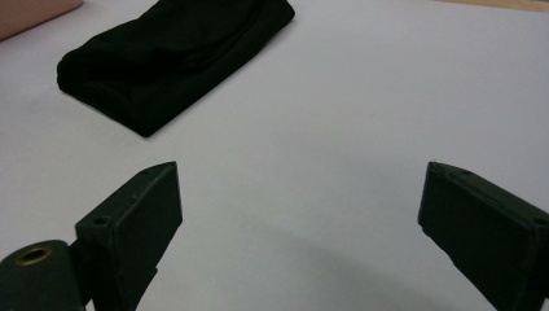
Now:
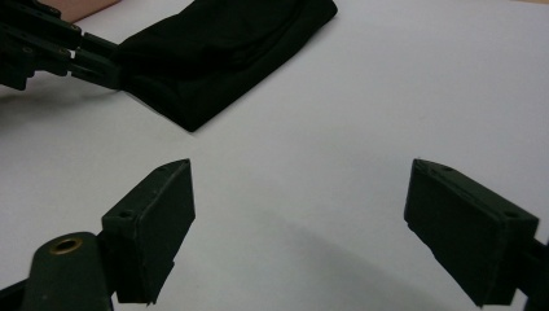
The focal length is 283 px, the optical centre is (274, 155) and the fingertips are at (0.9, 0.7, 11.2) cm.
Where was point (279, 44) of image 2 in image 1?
[235, 47]
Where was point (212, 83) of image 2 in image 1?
[167, 88]
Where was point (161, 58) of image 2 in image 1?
[112, 64]
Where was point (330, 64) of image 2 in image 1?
[288, 65]
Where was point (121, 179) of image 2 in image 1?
[71, 188]
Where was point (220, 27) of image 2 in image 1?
[175, 32]
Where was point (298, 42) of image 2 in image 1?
[256, 45]
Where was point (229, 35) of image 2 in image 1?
[184, 39]
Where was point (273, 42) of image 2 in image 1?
[230, 45]
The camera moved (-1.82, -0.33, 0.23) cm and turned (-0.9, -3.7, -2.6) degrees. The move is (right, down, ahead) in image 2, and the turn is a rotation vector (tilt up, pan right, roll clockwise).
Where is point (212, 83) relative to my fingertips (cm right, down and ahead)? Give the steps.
In image 1: (167, 88)
Lens distortion: small
Without the rotation = (167, 88) rotated by (0.9, 3.7, 2.6) degrees = (190, 80)
Parallax in x = 190 − 212 = -22 px
Pixels from centre = 190 − 274 = -84 px
Depth = (focal length × move right − pixels from centre × move ahead) ÷ parallax = (283 × (-1.82) − (-84) × 0.23) ÷ (-22) = (-515.06 − (-19.32)) ÷ (-22) = -495.74 ÷ (-22) = 22.5 cm
Right of the camera = (x − centre x) × depth ÷ focal length = (212 − 274) × 22.5 ÷ 283 = -4.9 cm
Down from the camera = (y − centre y) × depth ÷ focal length = (83 − 155) × 22.5 ÷ 283 = -5.7 cm
From the fingertips = (right, down, depth) − fingertips = (-4.9, -5.7, 22.5) − (0.9, 0.7, 11.2) = (-5.8, -6.4, 11.3) cm
Between the fingers? no
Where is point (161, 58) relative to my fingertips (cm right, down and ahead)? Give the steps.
In image 1: (112, 64)
Lens distortion: small
Without the rotation = (112, 64) rotated by (0.9, 3.7, 2.6) degrees = (139, 56)
Parallax in x = 139 − 161 = -22 px
Pixels from centre = 139 − 274 = -135 px
Depth = (focal length × move right − pixels from centre × move ahead) ÷ parallax = (283 × (-1.82) − (-135) × 0.23) ÷ (-22) = (-515.06 − (-31.05)) ÷ (-22) = -484.01 ÷ (-22) = 22.0 cm
Right of the camera = (x − centre x) × depth ÷ focal length = (161 − 274) × 22.0 ÷ 283 = -8.8 cm
Down from the camera = (y − centre y) × depth ÷ focal length = (58 − 155) × 22.0 ÷ 283 = -7.5 cm
From the fingertips = (right, down, depth) − fingertips = (-8.8, -7.5, 22.0) − (0.9, 0.7, 11.2) = (-9.7, -8.2, 10.8) cm
Between the fingers? no
